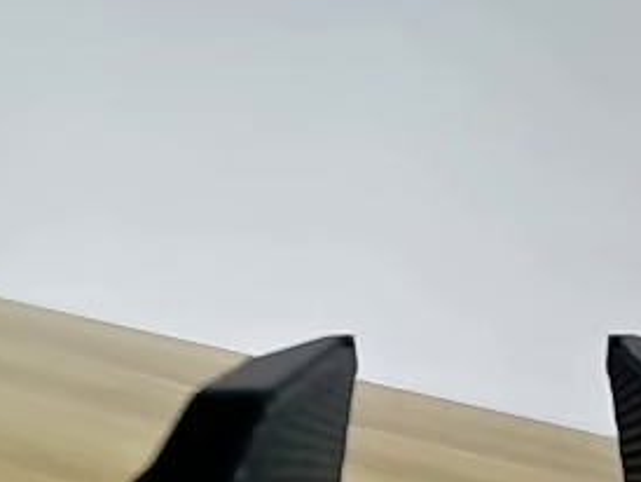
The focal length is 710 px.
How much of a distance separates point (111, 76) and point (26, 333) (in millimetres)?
265

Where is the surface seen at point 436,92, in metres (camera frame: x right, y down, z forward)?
(0.106, -0.134, 0.648)

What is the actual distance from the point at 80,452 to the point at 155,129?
0.36 meters

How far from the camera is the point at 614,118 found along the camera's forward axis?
604 mm

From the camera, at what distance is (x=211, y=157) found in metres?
0.72

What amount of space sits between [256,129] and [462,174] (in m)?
0.20

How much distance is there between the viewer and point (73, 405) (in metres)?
0.56

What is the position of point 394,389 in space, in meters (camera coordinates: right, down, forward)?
(0.073, 0.147, 0.690)

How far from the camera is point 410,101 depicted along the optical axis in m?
0.66

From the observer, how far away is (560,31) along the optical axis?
609mm

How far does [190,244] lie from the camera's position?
0.74m

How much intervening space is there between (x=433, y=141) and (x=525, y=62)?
0.10m

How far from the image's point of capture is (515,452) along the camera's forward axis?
1.902ft

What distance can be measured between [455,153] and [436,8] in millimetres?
127

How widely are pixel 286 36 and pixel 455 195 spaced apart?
0.21 meters

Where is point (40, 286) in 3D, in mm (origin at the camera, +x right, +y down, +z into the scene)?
(-294, 51, 801)

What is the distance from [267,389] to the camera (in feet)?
0.24

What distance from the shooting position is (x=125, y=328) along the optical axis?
0.77 metres
